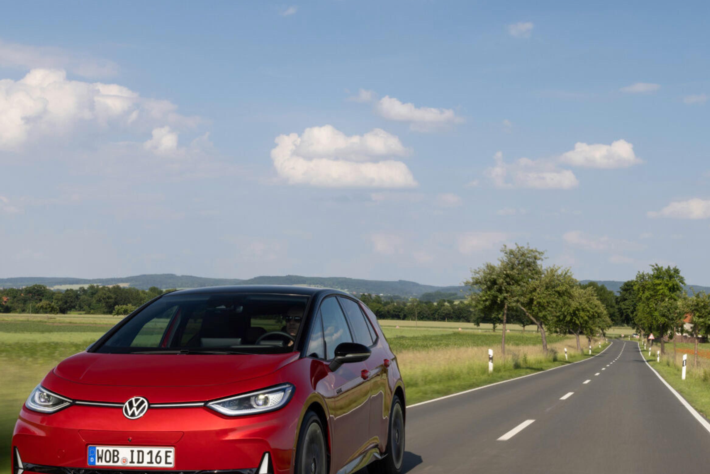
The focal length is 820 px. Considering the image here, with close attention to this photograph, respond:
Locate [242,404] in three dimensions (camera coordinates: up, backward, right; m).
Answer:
(-1.06, -5.15, -0.71)

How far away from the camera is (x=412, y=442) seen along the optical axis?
1070 centimetres

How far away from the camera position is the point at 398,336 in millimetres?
71672

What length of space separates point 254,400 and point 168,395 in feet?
1.73

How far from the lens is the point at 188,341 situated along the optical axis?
21.5 ft

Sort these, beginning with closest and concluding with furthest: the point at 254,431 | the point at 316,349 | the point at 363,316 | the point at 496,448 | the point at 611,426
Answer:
the point at 254,431, the point at 316,349, the point at 363,316, the point at 496,448, the point at 611,426

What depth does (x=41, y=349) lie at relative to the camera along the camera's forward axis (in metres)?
40.6

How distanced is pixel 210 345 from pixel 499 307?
3916 cm

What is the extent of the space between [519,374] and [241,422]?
95.4 feet

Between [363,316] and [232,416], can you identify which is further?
[363,316]

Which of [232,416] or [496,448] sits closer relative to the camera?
[232,416]

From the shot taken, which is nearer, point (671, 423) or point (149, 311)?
point (149, 311)

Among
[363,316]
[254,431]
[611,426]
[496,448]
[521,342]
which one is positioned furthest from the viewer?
[521,342]

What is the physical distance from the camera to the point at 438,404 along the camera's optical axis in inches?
659

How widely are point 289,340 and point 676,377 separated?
102ft

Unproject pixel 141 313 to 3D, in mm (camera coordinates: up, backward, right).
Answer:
(-628, -6698, -1717)

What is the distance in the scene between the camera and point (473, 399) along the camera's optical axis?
18140 millimetres

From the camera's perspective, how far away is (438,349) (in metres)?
36.0

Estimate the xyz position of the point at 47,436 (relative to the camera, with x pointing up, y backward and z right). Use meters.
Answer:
(-1.25, -5.15, -1.92)

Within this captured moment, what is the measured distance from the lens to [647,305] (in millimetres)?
76897

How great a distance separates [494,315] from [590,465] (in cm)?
3642

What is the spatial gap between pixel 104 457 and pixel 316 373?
1.58m

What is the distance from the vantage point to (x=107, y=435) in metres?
5.02
